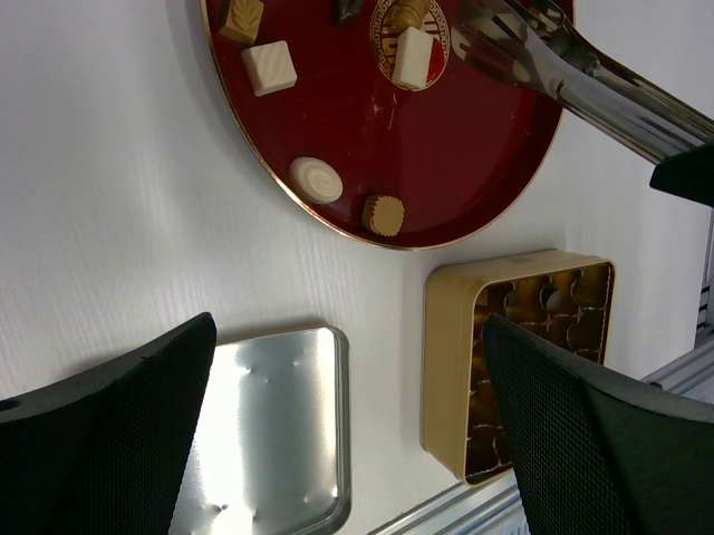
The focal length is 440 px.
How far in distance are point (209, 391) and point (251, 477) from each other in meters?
0.080

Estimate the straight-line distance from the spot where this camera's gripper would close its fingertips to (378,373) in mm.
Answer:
225

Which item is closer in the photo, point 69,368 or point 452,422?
point 69,368

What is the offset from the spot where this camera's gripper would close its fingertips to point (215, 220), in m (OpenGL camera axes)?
(-0.086, 0.049, -0.125)

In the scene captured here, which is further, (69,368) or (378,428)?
(378,428)

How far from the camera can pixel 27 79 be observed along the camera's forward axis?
0.216 meters

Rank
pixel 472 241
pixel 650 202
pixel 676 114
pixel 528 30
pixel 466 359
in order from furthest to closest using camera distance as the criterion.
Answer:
pixel 650 202 → pixel 472 241 → pixel 466 359 → pixel 528 30 → pixel 676 114

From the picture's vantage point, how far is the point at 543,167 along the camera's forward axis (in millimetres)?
412

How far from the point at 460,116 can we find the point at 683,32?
0.336m

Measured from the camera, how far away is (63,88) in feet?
0.734

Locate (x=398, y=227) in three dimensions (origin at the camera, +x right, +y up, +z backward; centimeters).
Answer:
(2.9, 3.0, -31.8)

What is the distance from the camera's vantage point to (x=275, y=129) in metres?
0.278

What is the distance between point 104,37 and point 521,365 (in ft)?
0.843

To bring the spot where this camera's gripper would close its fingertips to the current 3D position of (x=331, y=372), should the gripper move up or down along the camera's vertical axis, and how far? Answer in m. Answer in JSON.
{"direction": "down", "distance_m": 0.061}

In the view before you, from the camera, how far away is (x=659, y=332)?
1.929 feet

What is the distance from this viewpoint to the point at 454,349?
1.130 feet

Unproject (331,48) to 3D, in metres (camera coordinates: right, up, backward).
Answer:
(-0.017, 0.146, -0.287)

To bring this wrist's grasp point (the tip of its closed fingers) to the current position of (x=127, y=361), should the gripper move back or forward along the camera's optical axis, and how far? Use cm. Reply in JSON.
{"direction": "back", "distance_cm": 4.8}

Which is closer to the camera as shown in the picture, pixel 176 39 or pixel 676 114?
pixel 676 114

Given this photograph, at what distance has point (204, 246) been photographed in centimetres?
27.5

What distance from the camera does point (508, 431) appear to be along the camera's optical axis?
5.04 inches

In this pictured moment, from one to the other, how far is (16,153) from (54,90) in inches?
1.47

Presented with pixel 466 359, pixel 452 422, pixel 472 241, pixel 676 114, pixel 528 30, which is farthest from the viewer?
pixel 472 241

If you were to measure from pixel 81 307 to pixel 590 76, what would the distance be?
12.13 inches

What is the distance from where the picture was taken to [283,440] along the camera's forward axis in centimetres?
32.8

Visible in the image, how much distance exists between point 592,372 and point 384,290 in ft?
0.846

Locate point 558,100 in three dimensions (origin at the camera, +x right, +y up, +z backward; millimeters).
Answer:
(114, 97, -248)
